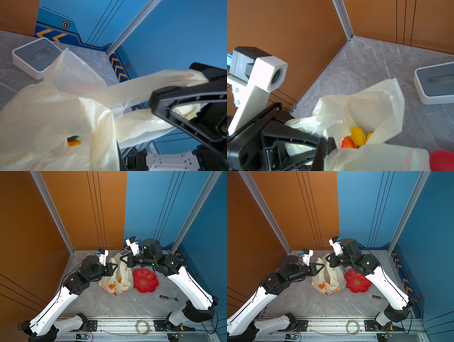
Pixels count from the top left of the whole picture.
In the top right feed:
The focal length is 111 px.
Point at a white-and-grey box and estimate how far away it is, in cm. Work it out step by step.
Pixel: (451, 83)
Endpoints: (450, 62), (453, 103)
Apparent size = √((453 - 450)² + (103 - 62)²) = 41 px
True size ≈ 13.8 cm
Distance = focal length × true size / apparent size = 111 × 13.8 / 41 = 37.4 cm
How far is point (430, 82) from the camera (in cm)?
40.5
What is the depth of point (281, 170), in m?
0.134
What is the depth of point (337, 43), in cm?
83.8
